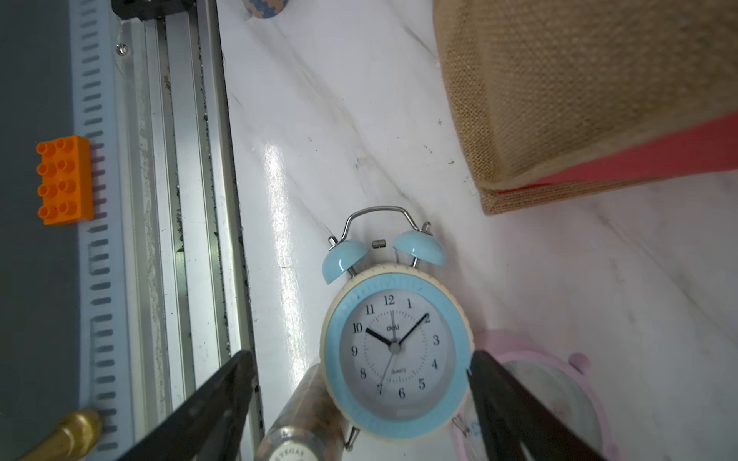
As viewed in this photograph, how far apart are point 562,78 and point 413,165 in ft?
0.363

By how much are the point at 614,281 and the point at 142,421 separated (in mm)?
355

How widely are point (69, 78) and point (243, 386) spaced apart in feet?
1.023

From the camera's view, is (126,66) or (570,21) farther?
(126,66)

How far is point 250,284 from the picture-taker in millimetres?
200

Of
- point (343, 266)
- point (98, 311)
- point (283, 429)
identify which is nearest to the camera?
point (283, 429)

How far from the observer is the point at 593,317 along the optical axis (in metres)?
0.177

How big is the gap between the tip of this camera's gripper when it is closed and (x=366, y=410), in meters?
0.054

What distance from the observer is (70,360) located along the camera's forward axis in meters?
0.201

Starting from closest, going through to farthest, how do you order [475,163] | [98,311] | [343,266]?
[343,266]
[475,163]
[98,311]

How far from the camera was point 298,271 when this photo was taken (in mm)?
197

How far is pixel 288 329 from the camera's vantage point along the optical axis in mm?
193

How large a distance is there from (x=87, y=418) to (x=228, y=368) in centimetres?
20.5

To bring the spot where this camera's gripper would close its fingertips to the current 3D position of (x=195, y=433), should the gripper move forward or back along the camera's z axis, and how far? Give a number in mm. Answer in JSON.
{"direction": "back", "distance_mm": 32}

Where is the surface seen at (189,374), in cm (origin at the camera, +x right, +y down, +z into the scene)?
(-13.0, 10.9, 19.6)

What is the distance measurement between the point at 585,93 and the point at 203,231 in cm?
24.0

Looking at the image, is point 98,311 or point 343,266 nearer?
point 343,266

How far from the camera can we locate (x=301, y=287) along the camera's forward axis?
196mm

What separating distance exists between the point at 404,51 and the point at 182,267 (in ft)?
0.792

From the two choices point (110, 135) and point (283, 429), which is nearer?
point (283, 429)

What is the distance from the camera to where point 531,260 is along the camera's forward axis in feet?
0.604

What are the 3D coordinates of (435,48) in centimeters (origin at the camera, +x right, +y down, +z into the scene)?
(6.0, -12.9, 20.6)

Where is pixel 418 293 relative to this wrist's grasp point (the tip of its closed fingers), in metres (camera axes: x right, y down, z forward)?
(0.031, -0.014, 0.044)

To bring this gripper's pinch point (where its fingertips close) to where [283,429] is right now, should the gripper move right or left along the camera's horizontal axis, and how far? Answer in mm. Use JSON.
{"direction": "left", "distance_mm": 36}

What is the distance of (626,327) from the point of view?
0.575ft

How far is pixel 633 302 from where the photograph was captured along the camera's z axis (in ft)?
0.579

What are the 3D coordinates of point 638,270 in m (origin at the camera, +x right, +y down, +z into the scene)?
(0.193, 0.032, 0.178)
